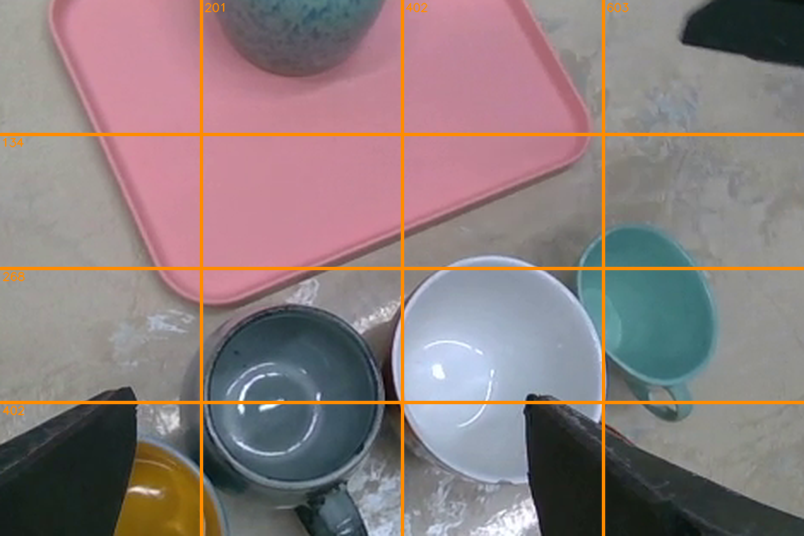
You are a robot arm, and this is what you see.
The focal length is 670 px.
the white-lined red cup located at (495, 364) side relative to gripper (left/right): right
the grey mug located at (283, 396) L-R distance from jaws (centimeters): 3.5 left
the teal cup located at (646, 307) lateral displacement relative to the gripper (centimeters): 18.5 right
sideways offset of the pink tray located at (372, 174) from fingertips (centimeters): 1.4 right
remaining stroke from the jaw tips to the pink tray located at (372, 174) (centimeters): 25.6
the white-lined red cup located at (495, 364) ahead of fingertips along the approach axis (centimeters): 14.9
